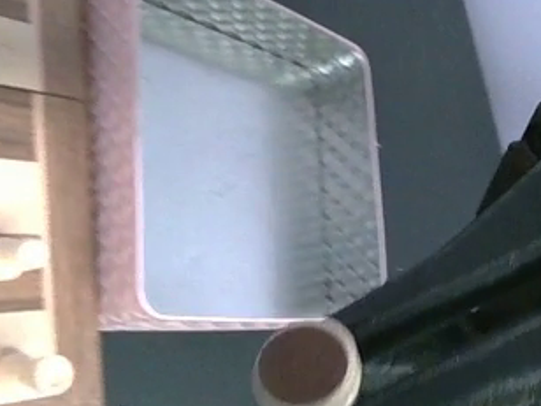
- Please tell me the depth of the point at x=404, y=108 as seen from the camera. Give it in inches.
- roughly 21.7 in
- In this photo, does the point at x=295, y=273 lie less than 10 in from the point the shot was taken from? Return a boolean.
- false
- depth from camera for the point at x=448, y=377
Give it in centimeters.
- roughly 10.6 cm
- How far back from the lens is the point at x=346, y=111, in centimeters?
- roughly 43.2 cm
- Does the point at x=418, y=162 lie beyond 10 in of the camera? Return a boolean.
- true
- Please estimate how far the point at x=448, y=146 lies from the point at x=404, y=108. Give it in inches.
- roughly 2.7 in
